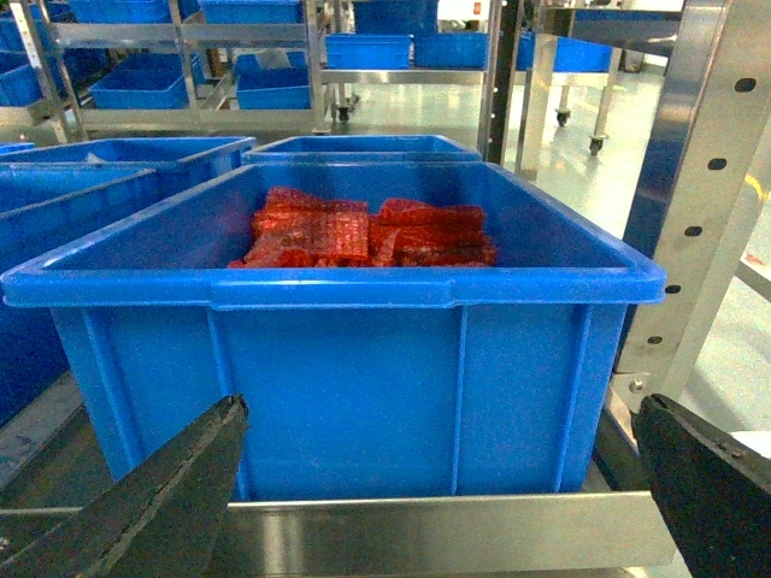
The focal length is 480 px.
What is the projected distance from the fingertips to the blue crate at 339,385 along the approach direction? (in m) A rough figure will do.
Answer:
0.13 m
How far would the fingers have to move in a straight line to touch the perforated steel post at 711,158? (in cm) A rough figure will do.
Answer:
32 cm
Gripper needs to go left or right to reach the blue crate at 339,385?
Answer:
left
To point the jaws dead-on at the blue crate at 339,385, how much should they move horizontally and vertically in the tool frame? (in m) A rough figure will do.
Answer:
0.04 m to the left / 0.11 m down
